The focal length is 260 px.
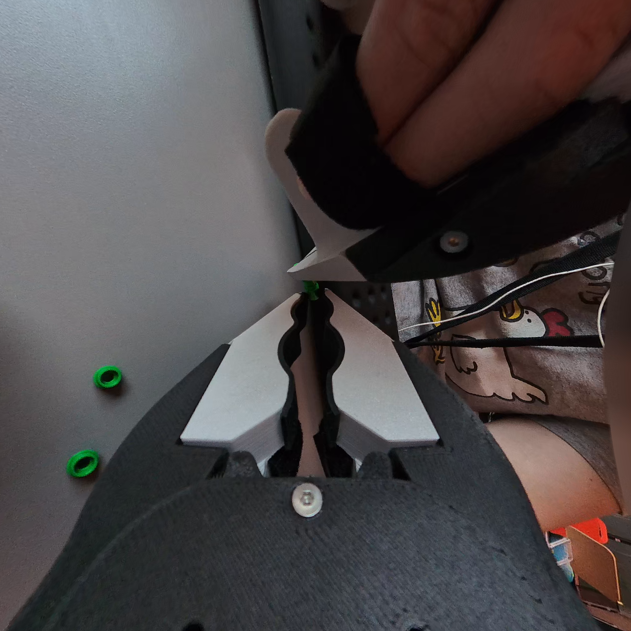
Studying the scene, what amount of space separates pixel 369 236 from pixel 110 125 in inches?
4.32

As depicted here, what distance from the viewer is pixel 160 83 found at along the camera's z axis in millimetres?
117

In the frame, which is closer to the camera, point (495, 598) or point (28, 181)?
point (495, 598)

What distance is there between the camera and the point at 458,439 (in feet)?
0.211

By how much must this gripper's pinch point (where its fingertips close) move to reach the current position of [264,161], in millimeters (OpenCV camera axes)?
(-30, -79, 7)

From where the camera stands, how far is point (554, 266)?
0.718 feet

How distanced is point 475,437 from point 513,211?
0.052m

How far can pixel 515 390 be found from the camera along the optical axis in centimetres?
27.0

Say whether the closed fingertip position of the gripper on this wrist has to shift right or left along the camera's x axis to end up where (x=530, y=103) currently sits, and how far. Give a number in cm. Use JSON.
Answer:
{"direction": "right", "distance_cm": 3.3}

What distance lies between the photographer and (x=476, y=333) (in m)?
0.265

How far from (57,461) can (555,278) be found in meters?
0.325

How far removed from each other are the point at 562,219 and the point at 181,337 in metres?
0.125

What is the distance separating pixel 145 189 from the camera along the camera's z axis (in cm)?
10.9

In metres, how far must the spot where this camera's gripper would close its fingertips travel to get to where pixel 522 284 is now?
0.193

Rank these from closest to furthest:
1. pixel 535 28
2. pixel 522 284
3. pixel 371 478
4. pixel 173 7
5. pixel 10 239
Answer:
pixel 535 28
pixel 371 478
pixel 10 239
pixel 173 7
pixel 522 284

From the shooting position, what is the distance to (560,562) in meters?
1.782

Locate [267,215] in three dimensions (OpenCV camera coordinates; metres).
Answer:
(-0.029, -0.060, 0.158)

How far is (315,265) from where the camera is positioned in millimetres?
106

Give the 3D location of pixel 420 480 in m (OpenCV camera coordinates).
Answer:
(0.022, 0.035, 0.056)

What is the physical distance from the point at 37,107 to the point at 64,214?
3.5cm

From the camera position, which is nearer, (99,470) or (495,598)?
(495,598)

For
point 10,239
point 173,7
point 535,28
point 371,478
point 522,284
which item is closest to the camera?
point 535,28

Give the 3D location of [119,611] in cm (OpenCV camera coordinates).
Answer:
(-2.8, 4.3, 3.8)

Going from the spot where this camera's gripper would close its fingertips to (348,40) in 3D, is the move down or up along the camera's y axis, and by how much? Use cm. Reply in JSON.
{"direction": "up", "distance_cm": 3.7}

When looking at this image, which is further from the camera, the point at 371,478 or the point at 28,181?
the point at 28,181

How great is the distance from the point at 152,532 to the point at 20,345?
7.5 cm

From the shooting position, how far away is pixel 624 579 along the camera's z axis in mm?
3740
